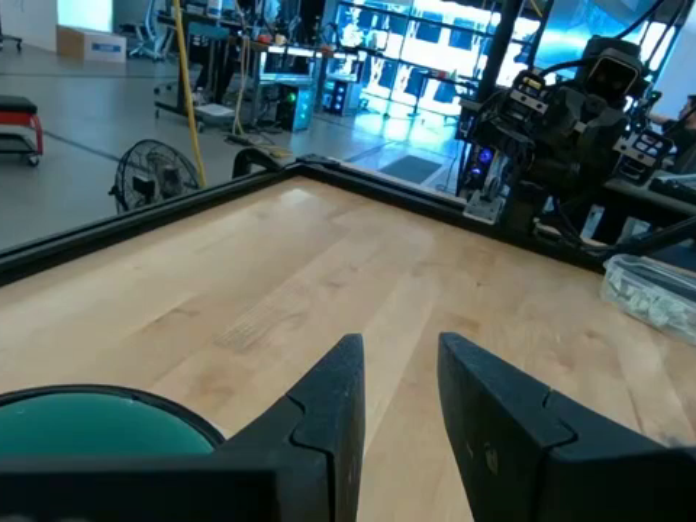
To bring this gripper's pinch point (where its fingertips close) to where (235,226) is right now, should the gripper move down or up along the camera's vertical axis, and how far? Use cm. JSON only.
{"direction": "up", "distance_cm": 6.0}

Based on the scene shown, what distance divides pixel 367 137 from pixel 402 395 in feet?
15.121

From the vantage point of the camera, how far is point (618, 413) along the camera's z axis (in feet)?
1.232

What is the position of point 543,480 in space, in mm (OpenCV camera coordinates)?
(25, 28, 58)

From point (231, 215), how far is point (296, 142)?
12.517ft

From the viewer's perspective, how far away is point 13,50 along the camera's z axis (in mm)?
5454

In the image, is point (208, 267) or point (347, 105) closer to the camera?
point (208, 267)

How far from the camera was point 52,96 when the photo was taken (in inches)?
163.57

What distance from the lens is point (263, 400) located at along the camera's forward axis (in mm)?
305

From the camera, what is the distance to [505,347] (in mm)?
433

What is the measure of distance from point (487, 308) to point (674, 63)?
15.820 ft

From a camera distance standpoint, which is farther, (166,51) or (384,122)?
(166,51)

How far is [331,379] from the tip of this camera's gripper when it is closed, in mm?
32

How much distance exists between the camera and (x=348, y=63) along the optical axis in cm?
463.0

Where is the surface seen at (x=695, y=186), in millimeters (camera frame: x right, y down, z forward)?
(759, -163, 1007)

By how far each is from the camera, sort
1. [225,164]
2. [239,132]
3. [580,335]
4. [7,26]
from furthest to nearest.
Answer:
[7,26] > [239,132] > [225,164] > [580,335]

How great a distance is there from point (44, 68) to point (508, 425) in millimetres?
6302

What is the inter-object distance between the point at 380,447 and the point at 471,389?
22.9 centimetres

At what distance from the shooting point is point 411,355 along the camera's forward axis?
38.8 cm

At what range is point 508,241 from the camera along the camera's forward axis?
70.8 centimetres

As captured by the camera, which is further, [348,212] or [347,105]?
[347,105]

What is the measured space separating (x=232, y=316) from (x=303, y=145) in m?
3.988

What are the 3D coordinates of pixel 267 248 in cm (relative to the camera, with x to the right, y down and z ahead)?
(-8.8, -1.3, 51.4)

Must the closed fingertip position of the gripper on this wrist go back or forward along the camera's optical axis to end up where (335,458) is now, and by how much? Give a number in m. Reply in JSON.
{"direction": "back", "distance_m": 0.049}

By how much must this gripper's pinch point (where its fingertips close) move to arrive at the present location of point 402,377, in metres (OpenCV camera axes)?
(0.030, 0.069, 0.250)

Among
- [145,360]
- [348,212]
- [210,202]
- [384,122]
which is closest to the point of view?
[145,360]

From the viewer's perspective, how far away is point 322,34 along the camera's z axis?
452.7cm
